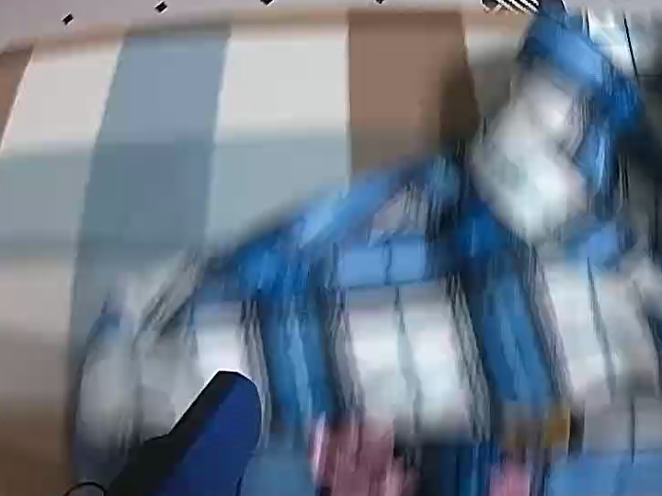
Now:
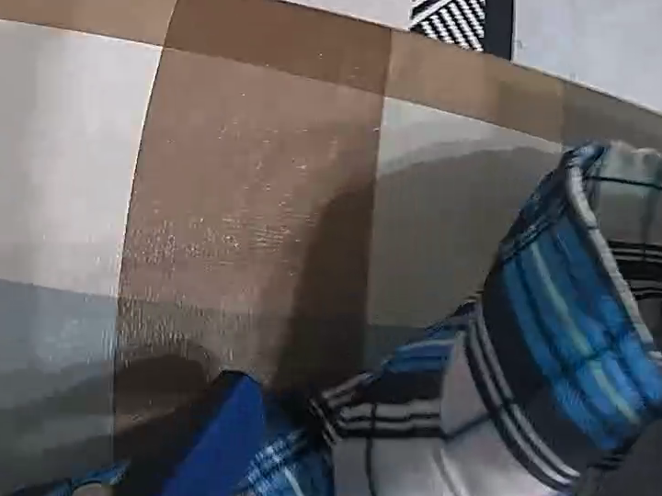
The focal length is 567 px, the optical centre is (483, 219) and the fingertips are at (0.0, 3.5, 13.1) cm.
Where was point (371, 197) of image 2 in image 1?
[469, 74]
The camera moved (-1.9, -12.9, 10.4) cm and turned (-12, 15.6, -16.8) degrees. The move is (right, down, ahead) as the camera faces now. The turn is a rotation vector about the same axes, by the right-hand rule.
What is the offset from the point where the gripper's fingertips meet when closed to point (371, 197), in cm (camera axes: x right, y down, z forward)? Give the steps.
Same point in image 1: (469, 74)
Lens distortion: small
With the camera's turn undone = (469, 74) rotated by (12, -15.6, 16.8) degrees = (371, -90)
Shift in y = -90 - 197 = -287 px
Pixels from centre = -90 - 219 = -309 px
Depth = (focal length * move down - pixels from centre * move ahead) / shift = (567 * (-12.9) - (-309) * 10.4) / (-287) = (-7314.3 - (-3213.6)) / (-287) = -4100.7 / (-287) = 14.3 cm
Right of the camera = (x - centre x) * depth / focal length = (371 - 483) * 14.3 / 567 = -2.8 cm
Down from the camera = (y - centre y) * depth / focal length = (197 - 219) * 14.3 / 567 = -0.6 cm
Offset = (right, down, depth) - fingertips = (-2.8, -0.6, 14.3) - (0.0, 3.5, 13.1) = (-2.8, -4.1, 1.2) cm
Between the fingers? no
